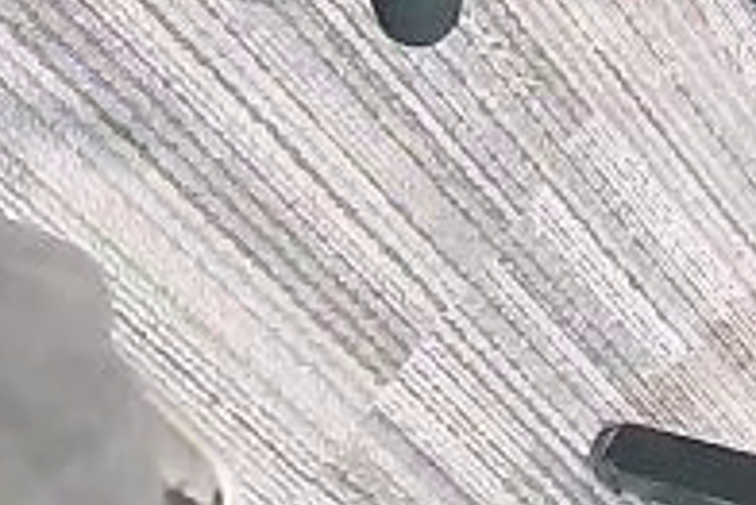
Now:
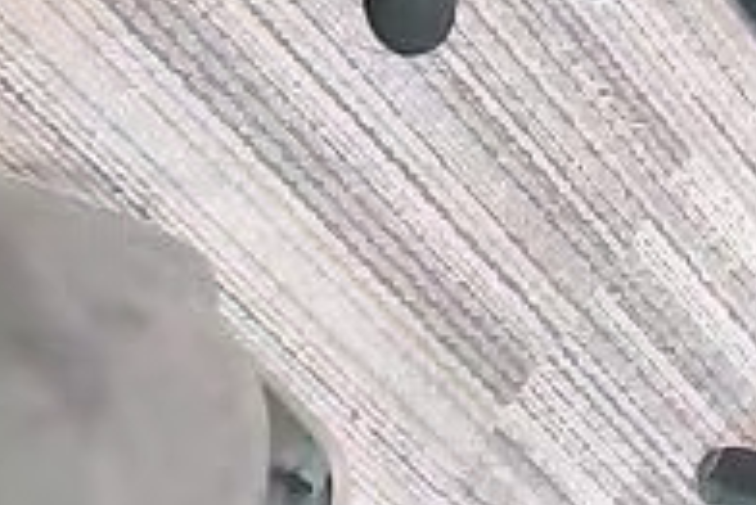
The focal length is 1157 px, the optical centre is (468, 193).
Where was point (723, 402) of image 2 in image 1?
[621, 375]
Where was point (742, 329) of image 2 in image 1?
[643, 298]
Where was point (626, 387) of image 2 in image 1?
[518, 362]
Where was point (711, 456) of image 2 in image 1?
[607, 433]
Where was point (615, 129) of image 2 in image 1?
[510, 86]
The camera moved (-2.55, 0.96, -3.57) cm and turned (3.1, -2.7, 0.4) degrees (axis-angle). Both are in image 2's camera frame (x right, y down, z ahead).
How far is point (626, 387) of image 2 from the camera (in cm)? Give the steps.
Same point in image 1: (518, 362)
Lens distortion: small
With the camera's turn undone = (518, 362) rotated by (-3.1, 2.7, -0.4) degrees = (575, 427)
Parallax in x = 575 − 626 = -51 px
Pixels from centre = 575 − 468 = 107 px
Depth = (focal length × move right − pixels from centre × move ahead) ÷ parallax = (1157 × (-2.55) − 107 × (-3.57)) ÷ (-51) = (-2950.35 − (-381.99)) ÷ (-51) = -2568.36 ÷ (-51) = 50.4 cm
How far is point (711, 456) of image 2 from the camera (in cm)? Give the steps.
Same point in image 1: (607, 433)
Lens distortion: small
With the camera's turn undone = (607, 433) rotated by (-3.1, 2.7, -0.4) degrees = (667, 500)
Parallax in x = 667 − 711 = -44 px
Pixels from centre = 667 − 468 = 199 px
Depth = (focal length × move right − pixels from centre × move ahead) ÷ parallax = (1157 × (-2.55) − 199 × (-3.57)) ÷ (-44) = (-2950.35 − (-710.43)) ÷ (-44) = -2239.92 ÷ (-44) = 50.9 cm
